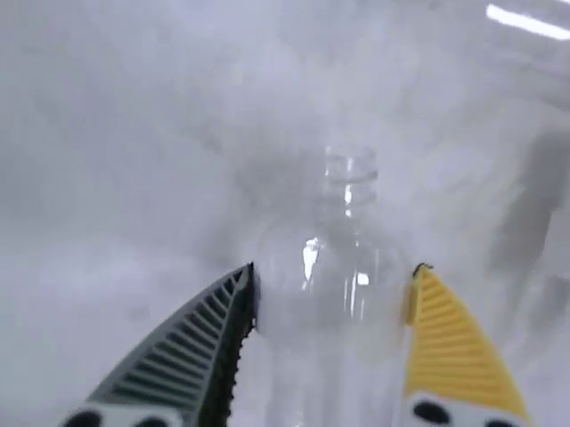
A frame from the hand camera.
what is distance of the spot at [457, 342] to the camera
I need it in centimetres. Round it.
10 centimetres
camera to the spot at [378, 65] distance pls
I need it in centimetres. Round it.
11 centimetres
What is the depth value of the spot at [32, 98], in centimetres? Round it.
11 centimetres
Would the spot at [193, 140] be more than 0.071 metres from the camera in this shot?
yes
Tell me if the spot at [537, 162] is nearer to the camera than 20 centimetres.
yes
